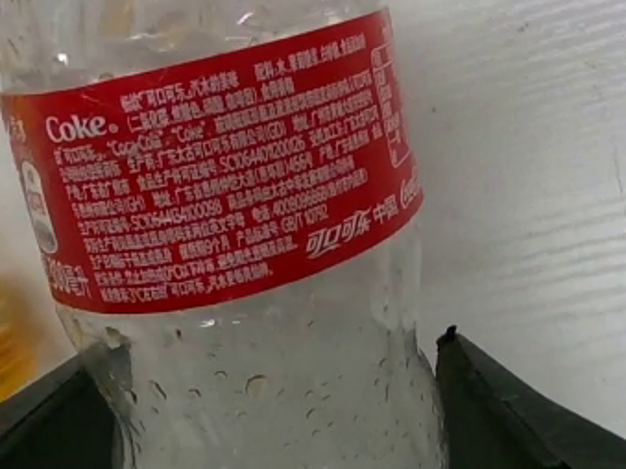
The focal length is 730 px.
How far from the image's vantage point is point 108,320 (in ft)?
0.34

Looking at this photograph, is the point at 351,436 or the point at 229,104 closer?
the point at 229,104

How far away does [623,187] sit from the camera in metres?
0.17

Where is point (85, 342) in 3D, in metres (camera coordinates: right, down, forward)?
(-0.035, 0.017, 0.112)

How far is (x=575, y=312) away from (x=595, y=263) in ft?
0.04

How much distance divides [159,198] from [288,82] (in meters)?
0.02

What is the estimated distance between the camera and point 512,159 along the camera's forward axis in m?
0.17

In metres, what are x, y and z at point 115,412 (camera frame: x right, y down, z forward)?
(-0.033, 0.030, 0.122)

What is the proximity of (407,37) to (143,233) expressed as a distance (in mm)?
89

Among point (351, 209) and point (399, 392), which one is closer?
point (351, 209)

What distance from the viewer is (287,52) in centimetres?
9.5

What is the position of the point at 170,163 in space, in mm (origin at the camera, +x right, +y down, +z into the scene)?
(-18, -9, 94)

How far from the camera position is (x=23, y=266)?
0.20m

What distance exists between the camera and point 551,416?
9.8 centimetres

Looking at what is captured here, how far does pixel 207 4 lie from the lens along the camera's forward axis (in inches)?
3.90

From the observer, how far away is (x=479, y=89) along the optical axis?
16.4 centimetres

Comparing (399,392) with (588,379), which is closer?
(399,392)

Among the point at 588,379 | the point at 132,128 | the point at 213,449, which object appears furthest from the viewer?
the point at 588,379

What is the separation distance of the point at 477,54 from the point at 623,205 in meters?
0.05

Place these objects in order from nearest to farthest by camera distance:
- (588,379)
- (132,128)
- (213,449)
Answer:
(132,128) < (213,449) < (588,379)

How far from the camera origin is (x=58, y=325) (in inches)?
7.95

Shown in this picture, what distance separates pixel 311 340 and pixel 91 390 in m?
0.04
